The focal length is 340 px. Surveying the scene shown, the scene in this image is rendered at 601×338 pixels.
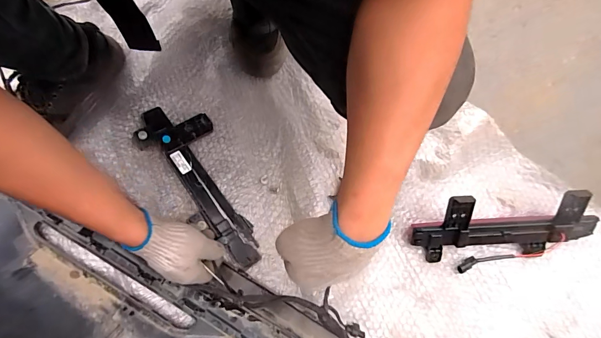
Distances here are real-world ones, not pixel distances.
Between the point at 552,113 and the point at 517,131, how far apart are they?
9.3 centimetres

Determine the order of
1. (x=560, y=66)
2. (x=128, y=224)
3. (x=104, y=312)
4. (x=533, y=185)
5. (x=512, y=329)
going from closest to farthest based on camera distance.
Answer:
(x=128, y=224) < (x=104, y=312) < (x=512, y=329) < (x=533, y=185) < (x=560, y=66)

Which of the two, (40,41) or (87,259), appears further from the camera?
(87,259)

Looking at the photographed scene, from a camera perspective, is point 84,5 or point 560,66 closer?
point 84,5

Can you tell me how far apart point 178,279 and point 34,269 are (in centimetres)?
24.5

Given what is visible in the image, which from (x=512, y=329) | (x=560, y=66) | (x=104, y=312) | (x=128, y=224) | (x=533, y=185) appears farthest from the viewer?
(x=560, y=66)

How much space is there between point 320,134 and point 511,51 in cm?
40.5

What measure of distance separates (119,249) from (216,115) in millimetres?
267

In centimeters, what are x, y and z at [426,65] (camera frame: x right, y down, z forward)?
(9.2, -7.8, 26.7)

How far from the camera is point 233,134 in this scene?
23.03 inches

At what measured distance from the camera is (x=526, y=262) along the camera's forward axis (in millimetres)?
594

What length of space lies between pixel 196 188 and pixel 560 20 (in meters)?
0.77

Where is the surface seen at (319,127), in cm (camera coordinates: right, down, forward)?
(3.0, -7.2, 60.1)

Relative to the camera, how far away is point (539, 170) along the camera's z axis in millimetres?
627

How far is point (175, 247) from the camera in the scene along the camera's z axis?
0.41 m

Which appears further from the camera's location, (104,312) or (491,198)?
(491,198)

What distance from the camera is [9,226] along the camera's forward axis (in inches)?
19.90

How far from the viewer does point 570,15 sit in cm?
73.3

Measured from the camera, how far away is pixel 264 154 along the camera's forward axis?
590 millimetres

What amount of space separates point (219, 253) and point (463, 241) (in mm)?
374

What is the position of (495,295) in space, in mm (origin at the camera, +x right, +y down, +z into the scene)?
(306, 201, 576)

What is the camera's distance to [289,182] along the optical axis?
1.897 ft

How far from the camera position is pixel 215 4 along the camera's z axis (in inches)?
25.05
